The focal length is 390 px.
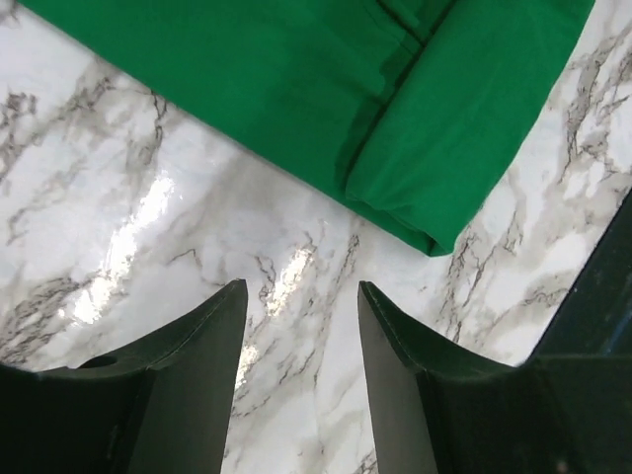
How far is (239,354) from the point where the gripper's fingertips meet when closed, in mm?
34

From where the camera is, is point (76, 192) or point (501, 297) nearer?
point (76, 192)

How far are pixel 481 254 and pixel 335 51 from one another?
16.2cm

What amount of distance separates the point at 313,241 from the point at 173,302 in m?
0.09

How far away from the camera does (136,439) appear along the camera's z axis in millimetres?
62

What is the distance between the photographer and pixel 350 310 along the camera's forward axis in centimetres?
24.4

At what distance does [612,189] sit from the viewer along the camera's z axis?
288 mm

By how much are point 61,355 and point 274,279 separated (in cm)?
11.8

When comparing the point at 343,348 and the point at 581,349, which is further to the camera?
the point at 581,349

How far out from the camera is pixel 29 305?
0.19 metres

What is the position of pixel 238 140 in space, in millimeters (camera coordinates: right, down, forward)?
(-43, -54, 205)

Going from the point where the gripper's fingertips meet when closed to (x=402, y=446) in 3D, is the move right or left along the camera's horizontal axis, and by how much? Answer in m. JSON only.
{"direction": "right", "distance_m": 0.022}

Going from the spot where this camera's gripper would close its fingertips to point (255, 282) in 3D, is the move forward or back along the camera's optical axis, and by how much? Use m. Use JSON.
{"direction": "forward", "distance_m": 0.075}

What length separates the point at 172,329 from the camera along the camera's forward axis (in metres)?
0.10

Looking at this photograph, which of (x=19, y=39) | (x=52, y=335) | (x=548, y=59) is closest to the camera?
(x=19, y=39)

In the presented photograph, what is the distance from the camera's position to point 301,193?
22.4 cm

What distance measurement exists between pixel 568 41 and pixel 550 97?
45mm

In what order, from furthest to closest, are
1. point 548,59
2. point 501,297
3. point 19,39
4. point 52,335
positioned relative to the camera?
1. point 501,297
2. point 548,59
3. point 52,335
4. point 19,39

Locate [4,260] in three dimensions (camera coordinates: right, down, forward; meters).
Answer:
(-0.155, 0.009, 0.189)

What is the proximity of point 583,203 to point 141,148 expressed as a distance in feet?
0.98

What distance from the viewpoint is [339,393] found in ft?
0.82

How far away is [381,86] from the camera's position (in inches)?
8.34

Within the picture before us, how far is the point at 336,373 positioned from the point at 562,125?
0.23 m

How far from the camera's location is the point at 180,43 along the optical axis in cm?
18.9

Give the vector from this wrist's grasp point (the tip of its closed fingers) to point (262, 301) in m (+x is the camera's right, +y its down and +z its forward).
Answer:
(-0.027, 0.016, 0.078)

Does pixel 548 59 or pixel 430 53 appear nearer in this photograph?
pixel 430 53

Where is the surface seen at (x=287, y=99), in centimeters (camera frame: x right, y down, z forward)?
(-1.6, -7.6, 20.6)
